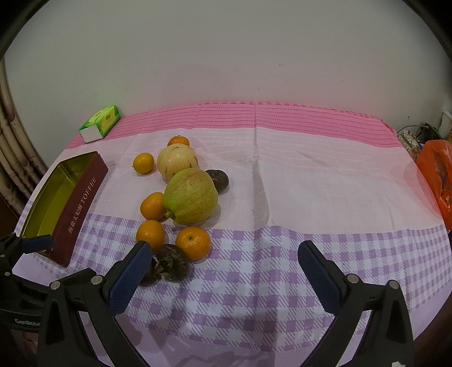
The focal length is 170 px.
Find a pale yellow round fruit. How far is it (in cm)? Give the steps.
Pixel: (177, 160)
Endpoints: (157, 168), (194, 151)
Span in the image = √((194 − 157)² + (168 − 151)²) = 41 px
True span ≈ 6.1 cm
Depth = focal length × true span / span in the image = 170 × 6.1 / 41 = 25.3 cm
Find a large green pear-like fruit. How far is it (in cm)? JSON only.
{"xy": [191, 196], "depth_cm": 17.6}
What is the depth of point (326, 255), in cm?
17.1
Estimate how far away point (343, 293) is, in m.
0.053
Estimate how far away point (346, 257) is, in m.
0.165
